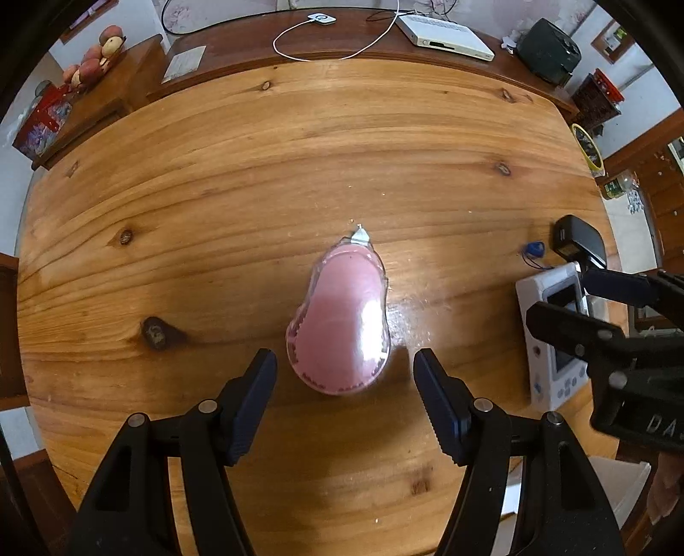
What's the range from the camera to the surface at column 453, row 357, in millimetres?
Estimated at 131 mm.
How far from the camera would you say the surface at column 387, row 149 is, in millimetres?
145 mm or so.
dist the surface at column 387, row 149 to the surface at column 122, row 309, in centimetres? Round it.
The distance is about 19 cm.
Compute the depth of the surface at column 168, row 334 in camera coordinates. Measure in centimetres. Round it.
Approximately 12 cm.
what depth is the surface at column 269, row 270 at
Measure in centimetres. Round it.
The surface at column 269, row 270 sits about 13 cm away.
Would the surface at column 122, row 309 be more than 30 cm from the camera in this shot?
No
